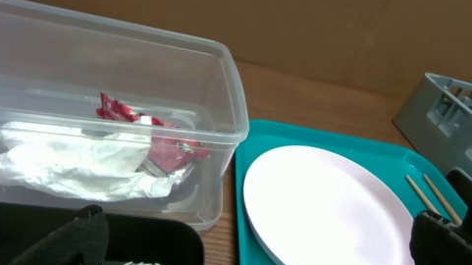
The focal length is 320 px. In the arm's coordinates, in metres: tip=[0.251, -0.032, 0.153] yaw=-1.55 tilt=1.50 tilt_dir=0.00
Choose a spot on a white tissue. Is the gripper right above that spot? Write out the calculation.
White tissue: pixel (67, 164)
Going straight down, the gripper lands: below the picture
Offset right in the picture ≈ -0.118 m
Offset up in the picture ≈ 0.126 m
Picture right, in the arm's axes = (cos(yaw), sin(yaw)) = (cos(-1.55), sin(-1.55)) = (0.021, -1.000)
Picture up, in the arm's axes = (-sin(yaw), cos(yaw)) = (1.000, 0.021)
Move = offset right × picture right + offset up × picture up = -0.118 × (0.021, -1.000) + 0.126 × (1.000, 0.021) = (0.124, 0.121) m
Target = tip + move = (0.251, -0.032) + (0.124, 0.121) = (0.375, 0.089) m
Distance to move = √(0.124² + 0.121²) = 0.173 m
Lined up (within 0.02 m)? 0.173 ≥ 0.02, so no
